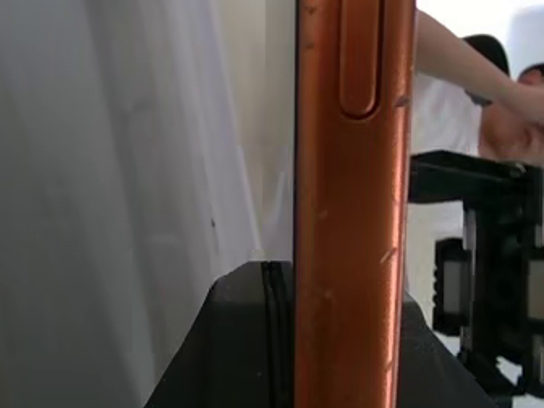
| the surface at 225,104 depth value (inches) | 6 |
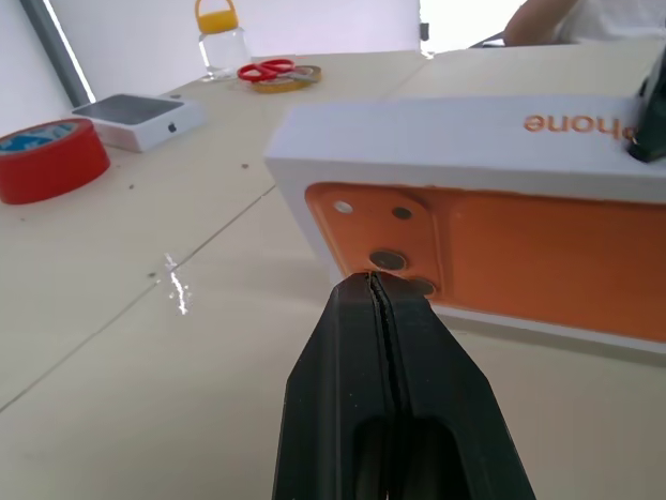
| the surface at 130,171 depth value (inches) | 17 |
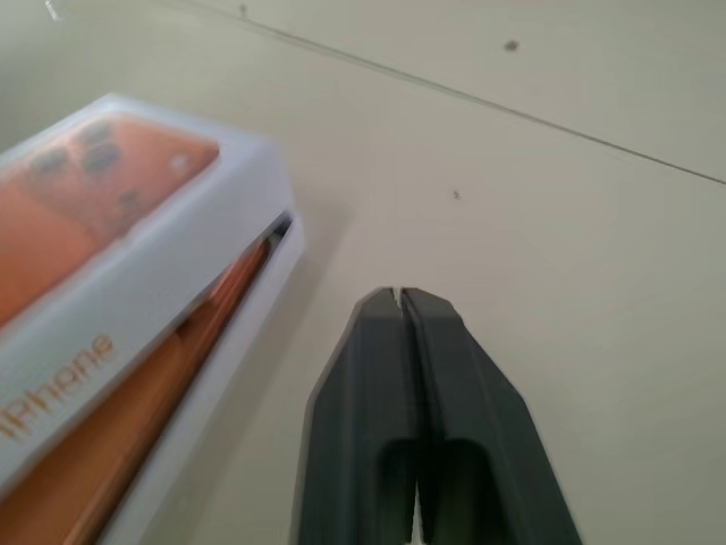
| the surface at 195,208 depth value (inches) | 5 |
